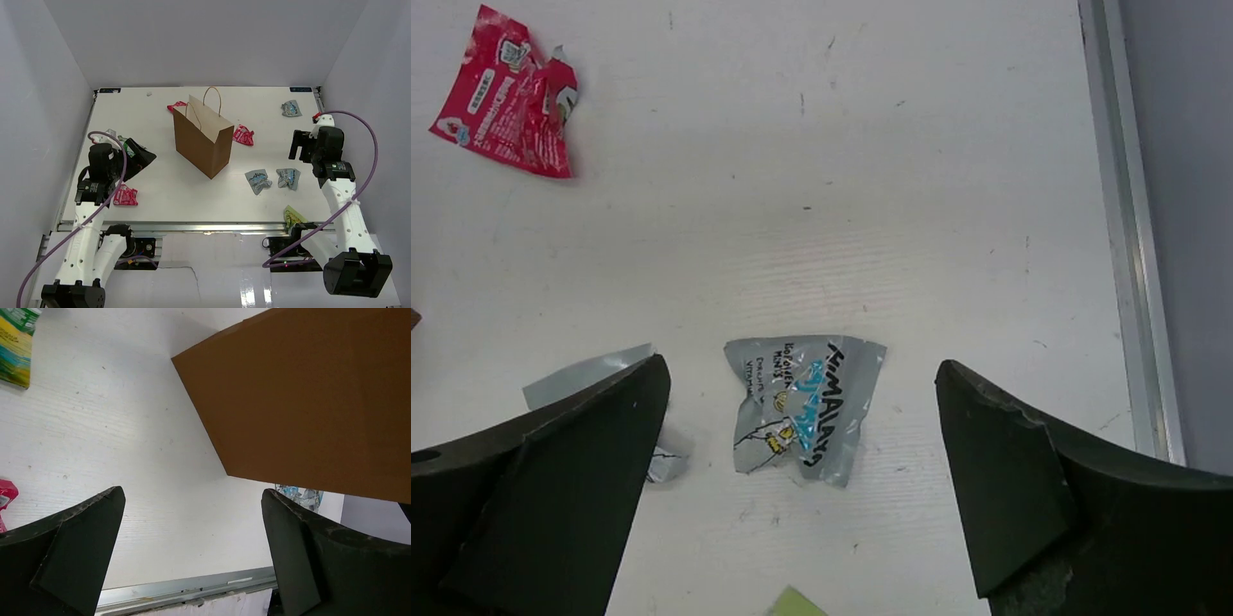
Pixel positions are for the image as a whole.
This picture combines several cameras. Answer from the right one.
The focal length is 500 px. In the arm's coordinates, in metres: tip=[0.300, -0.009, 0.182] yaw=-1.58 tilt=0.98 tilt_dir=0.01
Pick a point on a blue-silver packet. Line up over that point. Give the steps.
Blue-silver packet: pixel (803, 408)
Spot straight below the gripper: (816, 368)
Error right in the picture ≈ -0.007 m
Error up in the picture ≈ -0.024 m
Picture right, in the arm's axes = (cos(yaw), sin(yaw)) = (cos(-1.58), sin(-1.58)) = (-0.009, -1.000)
Picture up, in the arm's axes = (-sin(yaw), cos(yaw)) = (1.000, -0.009)
Move = error right · picture right + error up · picture up = -0.007 · (-0.009, -1.000) + (-0.024) · (1.000, -0.009) = (-0.024, 0.007) m
Target = tip + move = (0.300, -0.009) + (-0.024, 0.007) = (0.276, -0.002) m
Distance to move = √((-0.024)² + 0.007²) = 0.025 m
Already lined up (within 0.02 m)? 0.025 ≥ 0.02, so no
